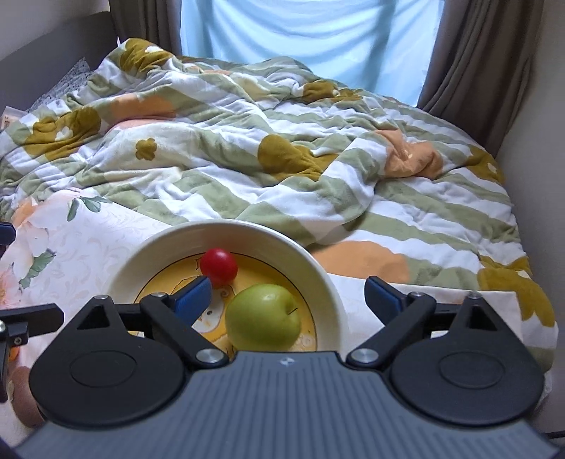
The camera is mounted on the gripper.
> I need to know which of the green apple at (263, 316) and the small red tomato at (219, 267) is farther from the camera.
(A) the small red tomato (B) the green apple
(A) the small red tomato
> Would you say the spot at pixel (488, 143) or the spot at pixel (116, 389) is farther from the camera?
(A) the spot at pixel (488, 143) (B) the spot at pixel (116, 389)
(A) the spot at pixel (488, 143)
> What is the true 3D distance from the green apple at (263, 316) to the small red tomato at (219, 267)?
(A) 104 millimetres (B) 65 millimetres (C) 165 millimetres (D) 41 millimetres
(B) 65 millimetres
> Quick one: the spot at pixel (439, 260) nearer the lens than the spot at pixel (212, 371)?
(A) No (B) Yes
(A) No
